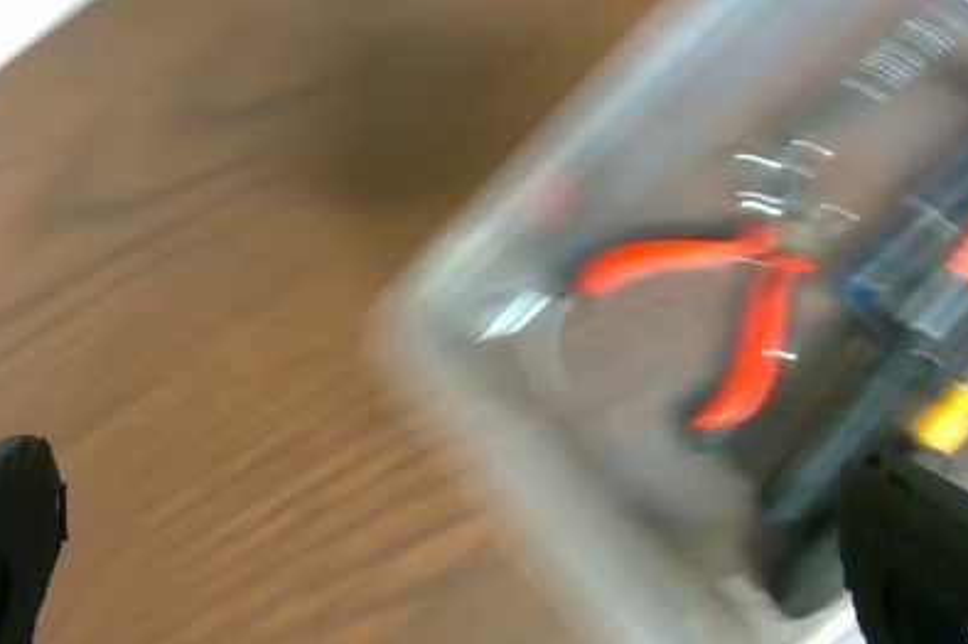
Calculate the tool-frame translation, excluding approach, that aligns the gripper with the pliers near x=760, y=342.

right 0.122 m, down 0.115 m

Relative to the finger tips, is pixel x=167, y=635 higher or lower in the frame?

lower

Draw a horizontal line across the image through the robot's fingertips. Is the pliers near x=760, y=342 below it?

no

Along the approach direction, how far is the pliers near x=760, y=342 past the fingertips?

~0.189 m

